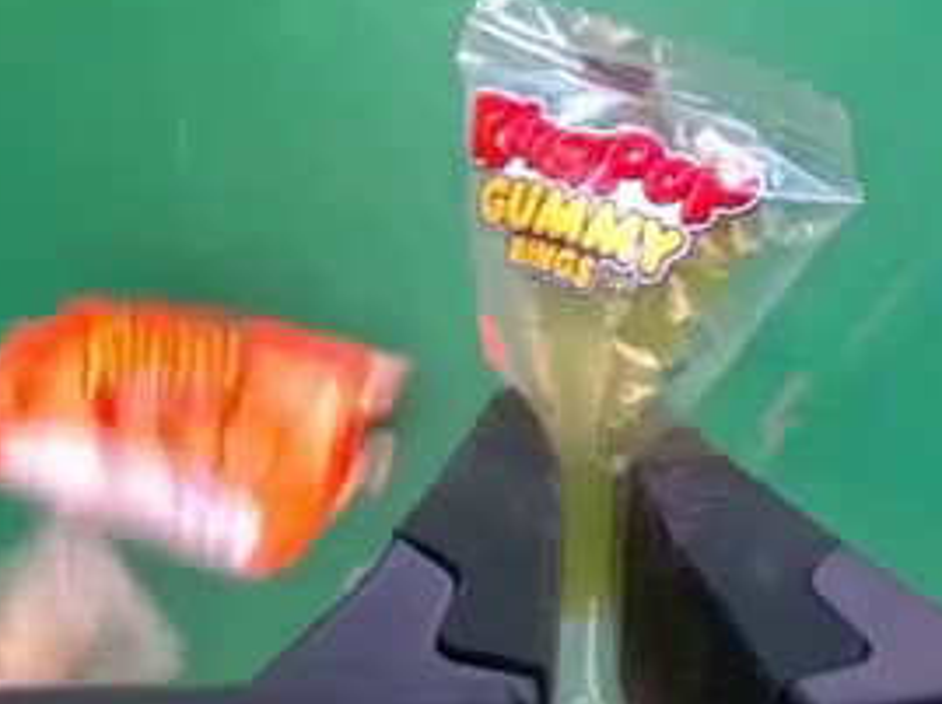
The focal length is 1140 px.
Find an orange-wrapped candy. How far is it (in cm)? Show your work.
Position in the image: (180, 418)
Endpoints: (153, 540), (215, 314)
Size in pixels = √((215 − 153)² + (540 − 314)²) = 234 px
Actual size ≈ 4.0 cm
Depth = focal length × actual size / size in pixels = 1140 × 4.0 / 234 = 19.5 cm
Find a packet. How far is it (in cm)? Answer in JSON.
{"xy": [663, 162], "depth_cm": 9.9}
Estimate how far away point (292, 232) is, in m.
0.20
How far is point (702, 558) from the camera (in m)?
0.07
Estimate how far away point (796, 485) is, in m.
0.18
